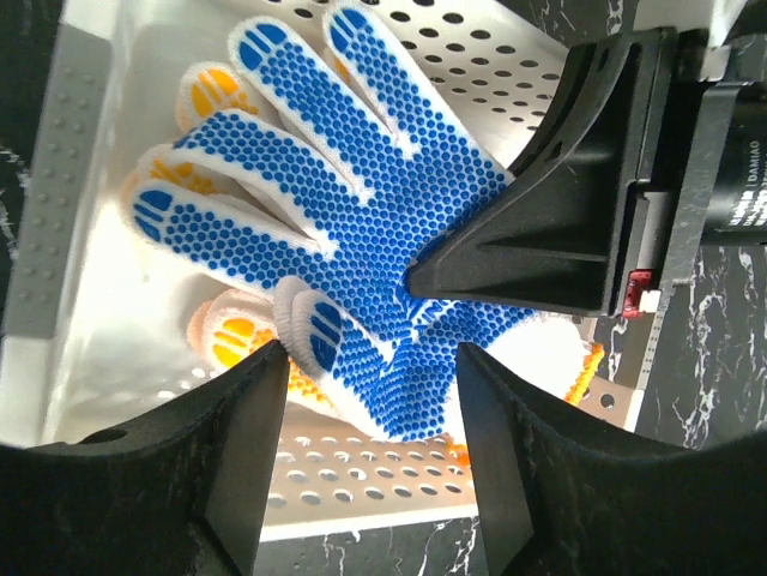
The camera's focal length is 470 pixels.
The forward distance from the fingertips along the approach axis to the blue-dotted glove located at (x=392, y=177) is 74 millimeters.
